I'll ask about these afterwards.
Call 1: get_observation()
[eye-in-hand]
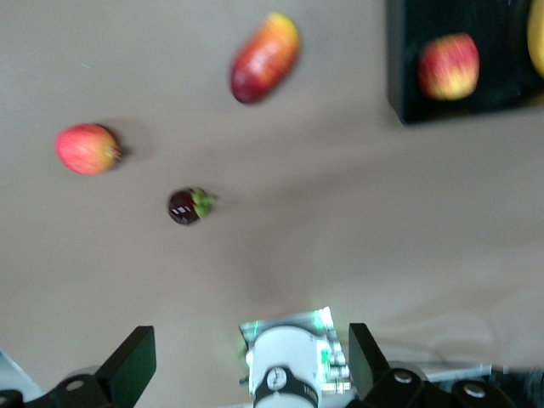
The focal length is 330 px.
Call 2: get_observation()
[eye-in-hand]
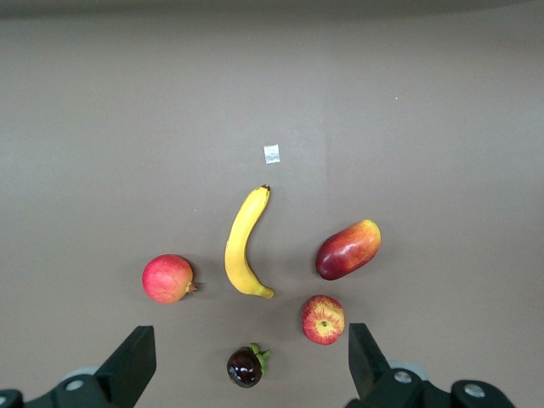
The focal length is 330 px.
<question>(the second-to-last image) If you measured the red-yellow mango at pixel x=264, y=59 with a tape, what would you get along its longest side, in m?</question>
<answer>0.116 m</answer>
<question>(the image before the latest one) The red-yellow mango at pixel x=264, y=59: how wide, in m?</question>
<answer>0.065 m</answer>
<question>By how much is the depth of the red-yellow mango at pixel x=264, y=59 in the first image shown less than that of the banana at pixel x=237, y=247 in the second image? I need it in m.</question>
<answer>0.123 m</answer>
